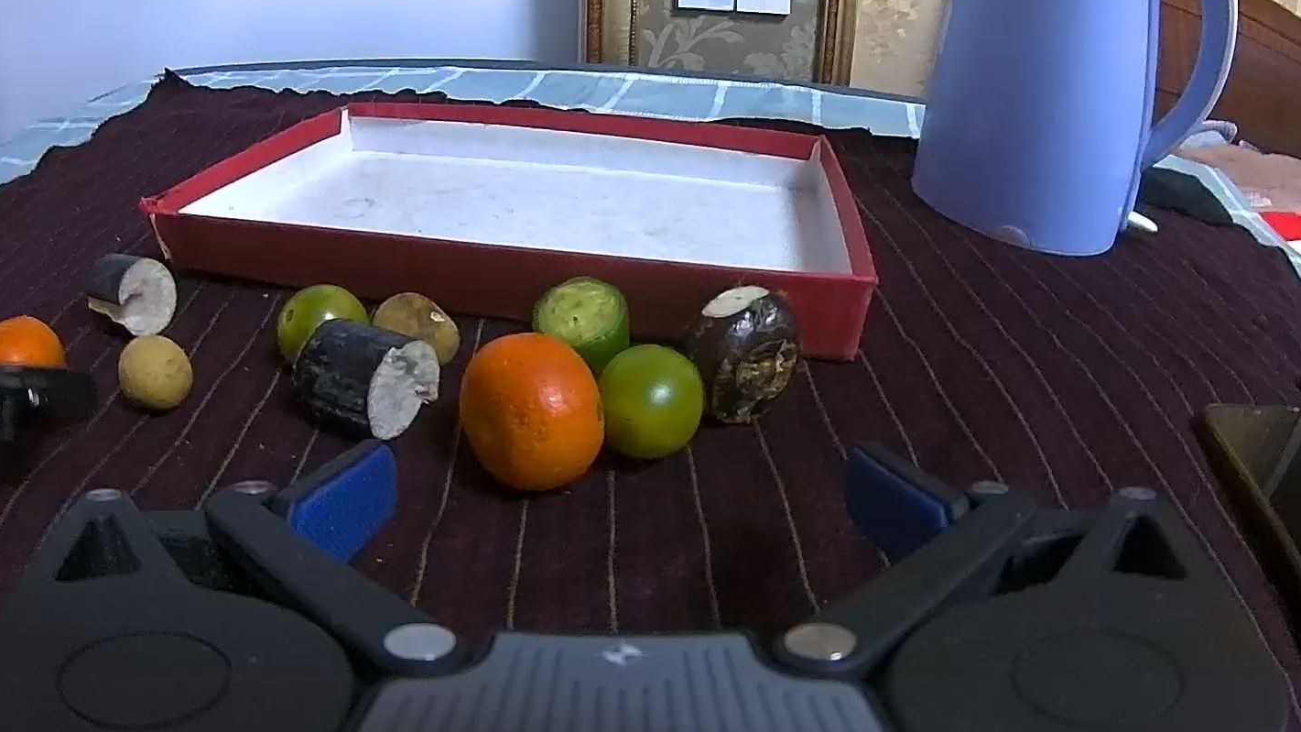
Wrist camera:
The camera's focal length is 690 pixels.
Operator: Quick one: the orange located at column 532, row 420 or the dark striped cloth, which is farther out from the camera? Return JSON.
Robot: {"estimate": "dark striped cloth"}
Operator: How much is the width of the orange located at column 532, row 420 (centimeters)? Return JSON.
Robot: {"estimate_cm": 4.0}
